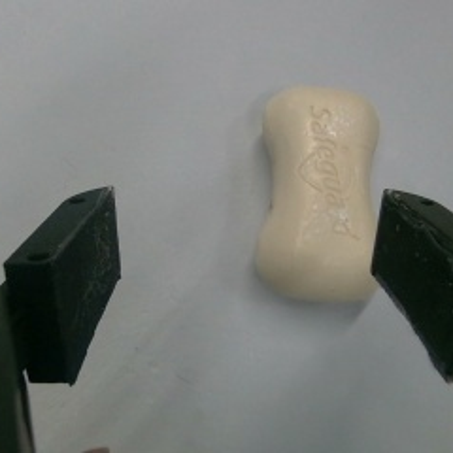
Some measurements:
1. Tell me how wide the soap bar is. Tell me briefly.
Maybe 3.7 cm.
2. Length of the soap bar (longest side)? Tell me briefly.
Somewhere around 8.8 cm.
